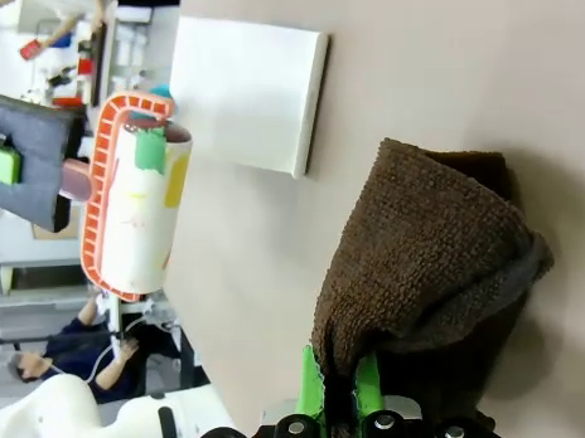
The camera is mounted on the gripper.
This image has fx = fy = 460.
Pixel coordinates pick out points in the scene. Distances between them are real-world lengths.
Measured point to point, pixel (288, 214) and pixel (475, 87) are 201 millimetres apart.
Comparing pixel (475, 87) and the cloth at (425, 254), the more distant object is pixel (475, 87).
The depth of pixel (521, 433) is 178 millimetres.
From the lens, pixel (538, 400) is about 171 millimetres away.
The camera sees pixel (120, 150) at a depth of 252 millimetres.
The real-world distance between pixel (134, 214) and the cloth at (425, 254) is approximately 194 millimetres.
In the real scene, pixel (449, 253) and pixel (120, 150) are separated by 201 millimetres, point to point.
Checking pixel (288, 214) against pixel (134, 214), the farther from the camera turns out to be pixel (288, 214).
